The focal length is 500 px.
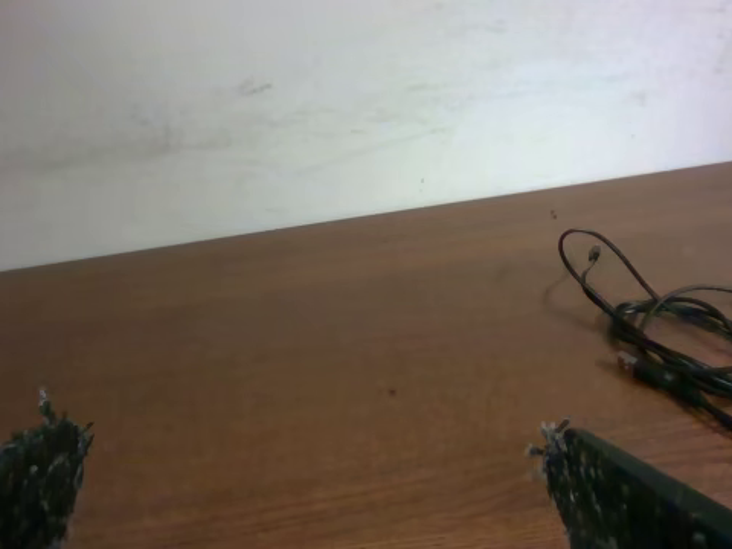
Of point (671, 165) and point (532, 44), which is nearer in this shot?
point (532, 44)

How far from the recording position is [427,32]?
54.1cm

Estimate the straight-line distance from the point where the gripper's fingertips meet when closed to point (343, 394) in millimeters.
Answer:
267

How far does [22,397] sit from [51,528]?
0.382m

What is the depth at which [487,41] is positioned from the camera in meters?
0.555

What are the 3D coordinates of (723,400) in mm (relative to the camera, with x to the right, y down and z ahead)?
(222, 78, 324)

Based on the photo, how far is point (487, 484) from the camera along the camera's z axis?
285 millimetres

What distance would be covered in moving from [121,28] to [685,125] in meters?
0.665

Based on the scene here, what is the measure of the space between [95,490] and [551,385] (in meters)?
0.307

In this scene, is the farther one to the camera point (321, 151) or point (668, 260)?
point (321, 151)

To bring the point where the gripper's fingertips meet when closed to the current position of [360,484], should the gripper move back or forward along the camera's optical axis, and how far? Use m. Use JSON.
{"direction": "forward", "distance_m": 0.195}

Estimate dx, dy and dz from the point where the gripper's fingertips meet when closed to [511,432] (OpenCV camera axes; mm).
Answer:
(98, 64, 220)

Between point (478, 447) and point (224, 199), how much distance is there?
0.427m

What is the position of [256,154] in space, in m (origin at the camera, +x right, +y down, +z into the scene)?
(-0.130, -0.142, 0.578)

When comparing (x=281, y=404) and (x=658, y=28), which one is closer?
(x=281, y=404)

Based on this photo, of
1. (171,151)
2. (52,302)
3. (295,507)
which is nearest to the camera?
(295,507)

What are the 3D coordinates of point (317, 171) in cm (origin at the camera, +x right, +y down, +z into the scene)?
(-5.9, -12.5, 59.9)

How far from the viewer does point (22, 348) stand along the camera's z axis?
0.443 m

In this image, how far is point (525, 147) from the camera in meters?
0.621

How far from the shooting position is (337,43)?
0.534 metres

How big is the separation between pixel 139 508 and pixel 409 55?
19.67 inches

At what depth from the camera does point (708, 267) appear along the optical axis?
0.458 metres

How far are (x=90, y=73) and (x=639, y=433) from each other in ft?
1.944

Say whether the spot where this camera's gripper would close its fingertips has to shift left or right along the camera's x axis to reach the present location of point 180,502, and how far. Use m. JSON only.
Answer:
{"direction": "left", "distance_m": 0.102}

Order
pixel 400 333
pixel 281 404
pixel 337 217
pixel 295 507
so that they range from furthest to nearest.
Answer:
pixel 337 217
pixel 400 333
pixel 281 404
pixel 295 507

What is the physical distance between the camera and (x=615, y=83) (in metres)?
0.598

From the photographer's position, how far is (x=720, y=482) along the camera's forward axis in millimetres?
276
